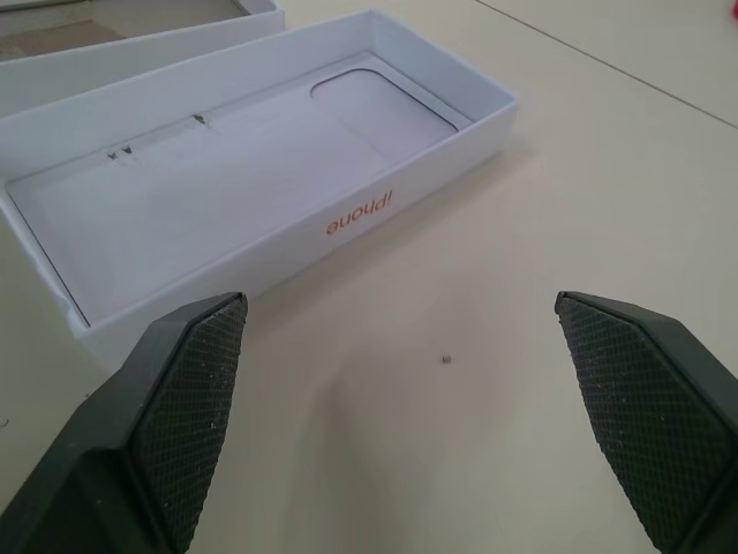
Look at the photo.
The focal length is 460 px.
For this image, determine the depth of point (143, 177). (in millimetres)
~181 mm
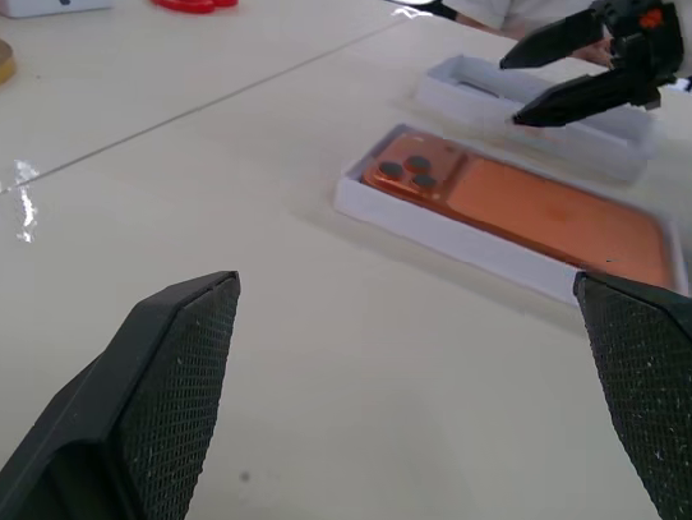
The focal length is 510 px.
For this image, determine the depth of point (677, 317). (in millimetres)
~71 mm
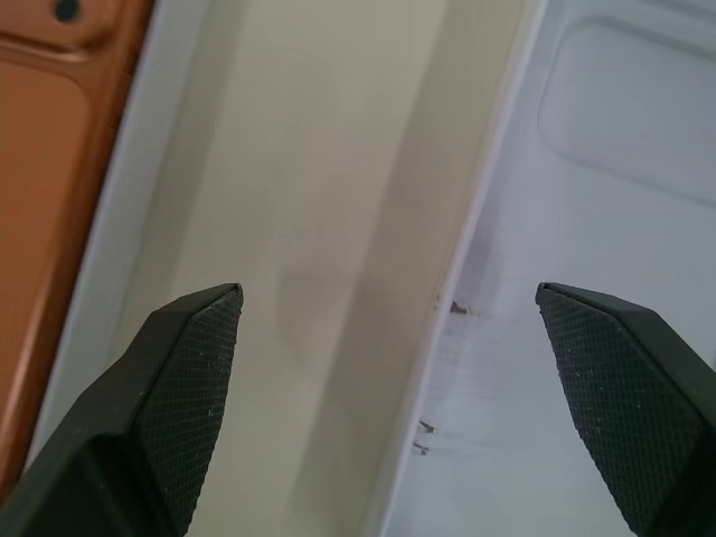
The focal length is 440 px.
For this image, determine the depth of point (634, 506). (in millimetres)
~69 mm
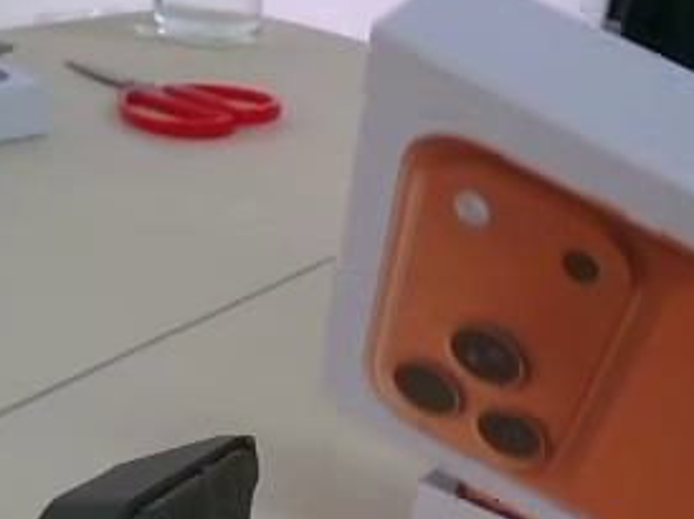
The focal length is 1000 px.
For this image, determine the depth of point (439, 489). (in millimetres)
~251 mm
